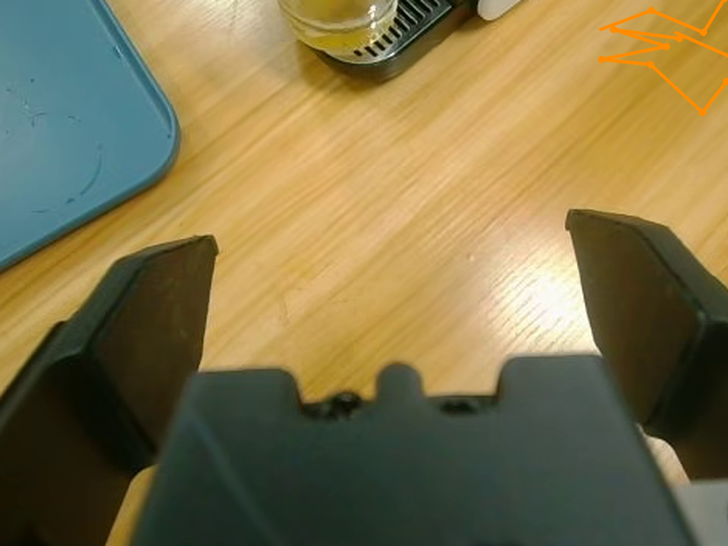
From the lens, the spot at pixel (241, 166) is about twenty-six centimetres away.
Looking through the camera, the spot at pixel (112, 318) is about eight centimetres away.
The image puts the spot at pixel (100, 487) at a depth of eight centimetres.
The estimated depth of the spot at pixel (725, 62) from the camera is twenty-eight centimetres.
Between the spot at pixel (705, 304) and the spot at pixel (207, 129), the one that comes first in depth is the spot at pixel (705, 304).
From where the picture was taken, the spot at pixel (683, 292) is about eight centimetres away.
